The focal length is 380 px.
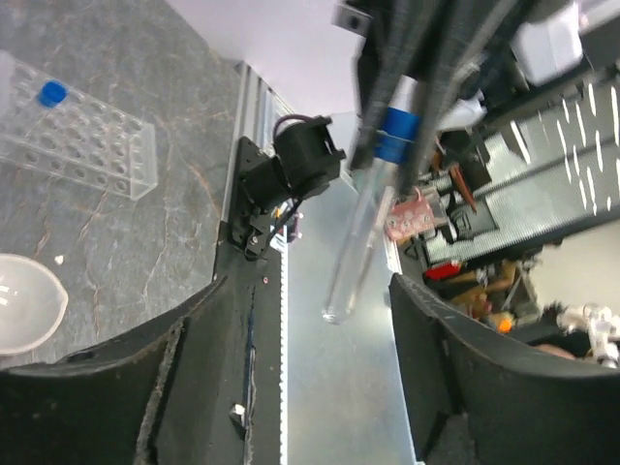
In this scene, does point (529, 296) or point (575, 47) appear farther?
point (529, 296)

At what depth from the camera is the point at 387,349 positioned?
732 millimetres

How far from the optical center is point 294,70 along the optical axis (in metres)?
0.744

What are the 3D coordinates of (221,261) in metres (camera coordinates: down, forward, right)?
(0.032, 0.449, -0.111)

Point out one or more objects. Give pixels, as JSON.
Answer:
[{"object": "tube", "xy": [360, 233]}]

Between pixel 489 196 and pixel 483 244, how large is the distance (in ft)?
1.777

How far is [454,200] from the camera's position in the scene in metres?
4.169

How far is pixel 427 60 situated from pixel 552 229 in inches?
176.89

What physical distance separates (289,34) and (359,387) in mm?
613

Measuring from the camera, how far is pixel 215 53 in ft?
2.068

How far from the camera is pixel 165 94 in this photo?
0.483 meters

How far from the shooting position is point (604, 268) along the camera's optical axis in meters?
3.910

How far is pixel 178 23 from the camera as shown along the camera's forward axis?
57.2 cm

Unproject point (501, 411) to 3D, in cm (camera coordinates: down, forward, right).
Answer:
(2.8, 6.0, 3.0)

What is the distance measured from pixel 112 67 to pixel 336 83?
1.543ft

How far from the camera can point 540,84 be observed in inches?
17.07

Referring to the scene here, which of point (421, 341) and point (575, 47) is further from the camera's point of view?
point (575, 47)

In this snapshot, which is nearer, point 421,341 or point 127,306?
point 421,341
